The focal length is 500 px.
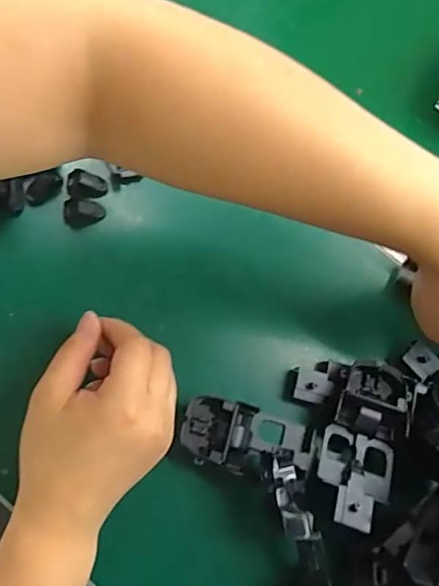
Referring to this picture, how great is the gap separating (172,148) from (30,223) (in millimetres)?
165

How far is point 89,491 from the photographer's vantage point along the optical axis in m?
0.260

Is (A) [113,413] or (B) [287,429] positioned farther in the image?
(B) [287,429]

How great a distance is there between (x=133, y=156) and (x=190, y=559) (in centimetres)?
24.0

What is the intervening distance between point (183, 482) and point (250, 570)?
2.51 inches

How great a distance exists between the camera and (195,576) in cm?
30.8

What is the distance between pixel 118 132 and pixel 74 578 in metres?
0.235

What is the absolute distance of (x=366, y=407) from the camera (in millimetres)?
333

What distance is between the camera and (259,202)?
0.884ft

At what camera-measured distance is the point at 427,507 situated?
284 millimetres

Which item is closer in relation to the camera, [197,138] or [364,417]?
[197,138]

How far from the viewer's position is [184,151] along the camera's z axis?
23.5 cm

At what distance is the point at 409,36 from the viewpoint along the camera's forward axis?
97.2 cm

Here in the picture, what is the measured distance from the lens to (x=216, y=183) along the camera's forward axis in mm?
256

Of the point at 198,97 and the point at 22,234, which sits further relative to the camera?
the point at 22,234

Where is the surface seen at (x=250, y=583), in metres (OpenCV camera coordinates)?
(0.017, 0.175, 0.312)

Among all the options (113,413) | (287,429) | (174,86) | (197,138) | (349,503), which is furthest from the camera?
(287,429)

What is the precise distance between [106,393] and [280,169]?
144 millimetres

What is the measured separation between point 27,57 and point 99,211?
0.175m

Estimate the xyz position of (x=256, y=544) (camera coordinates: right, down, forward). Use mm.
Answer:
(22, 155, 319)

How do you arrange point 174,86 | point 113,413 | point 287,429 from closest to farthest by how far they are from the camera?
point 174,86 < point 113,413 < point 287,429

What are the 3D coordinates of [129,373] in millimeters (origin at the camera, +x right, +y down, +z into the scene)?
(-49, 43, 268)

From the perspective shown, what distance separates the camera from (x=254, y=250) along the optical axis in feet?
1.256
